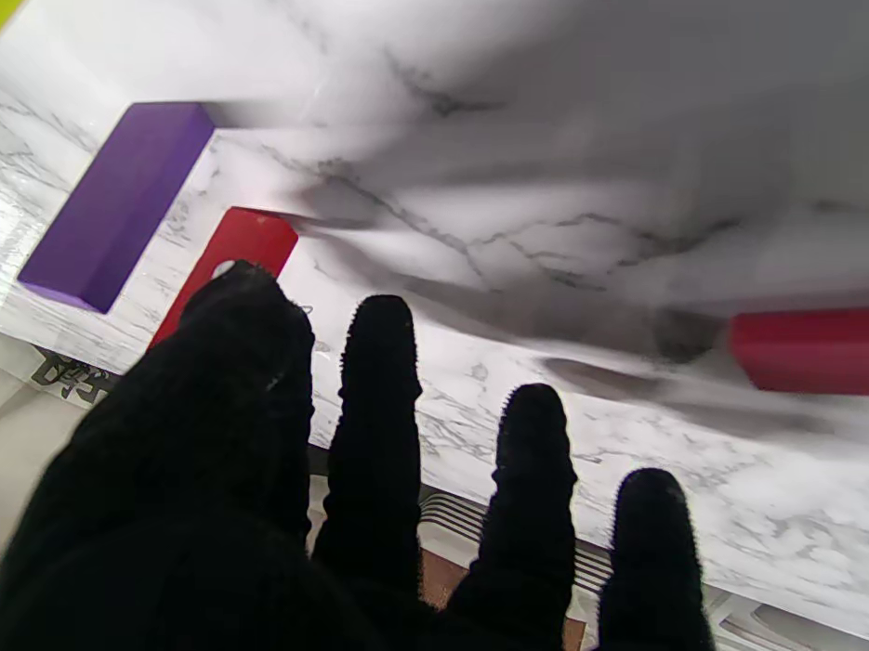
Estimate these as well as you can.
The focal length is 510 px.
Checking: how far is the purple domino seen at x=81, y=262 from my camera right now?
Around 8.6 centimetres

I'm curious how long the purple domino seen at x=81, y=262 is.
Around 4.4 centimetres

